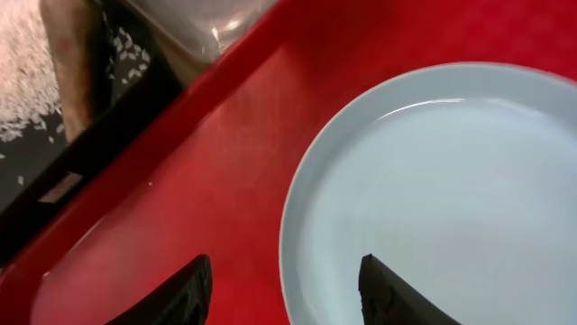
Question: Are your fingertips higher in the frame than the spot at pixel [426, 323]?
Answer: Yes

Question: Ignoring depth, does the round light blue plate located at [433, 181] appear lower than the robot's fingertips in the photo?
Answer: No

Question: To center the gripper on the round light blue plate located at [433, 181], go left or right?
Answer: Right

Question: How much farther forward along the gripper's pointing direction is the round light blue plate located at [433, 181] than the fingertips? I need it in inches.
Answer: About 2.7 inches

